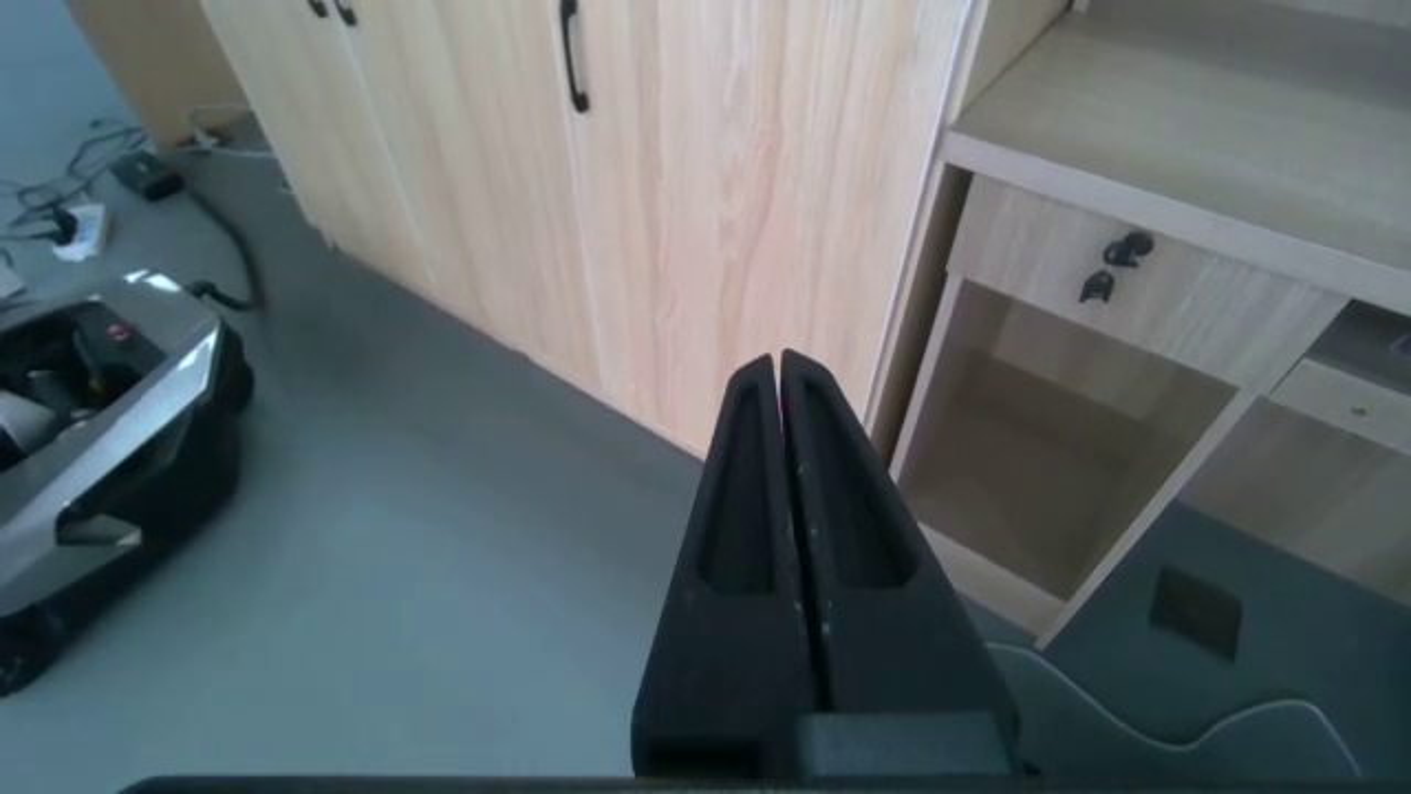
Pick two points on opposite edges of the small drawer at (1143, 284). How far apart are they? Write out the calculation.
Physical size ≈ 9.6 cm
Edges: (1125, 340), (1160, 237)
Size in pixels = √((1160 − 1125)² + (340 − 237)²) = 109 px
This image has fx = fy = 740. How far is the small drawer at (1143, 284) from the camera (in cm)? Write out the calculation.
Distance = focal length × physical size ÷ size in pixels = 740 × 9.6 ÷ 109 = 65.2 cm
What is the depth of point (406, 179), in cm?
110.8
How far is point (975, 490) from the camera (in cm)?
104.8
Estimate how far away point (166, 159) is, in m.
1.57
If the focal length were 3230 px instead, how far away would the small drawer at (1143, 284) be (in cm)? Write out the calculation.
Distance = focal length × physical size ÷ size in pixels = 3230 × 9.6 ÷ 109 = 284.5 cm
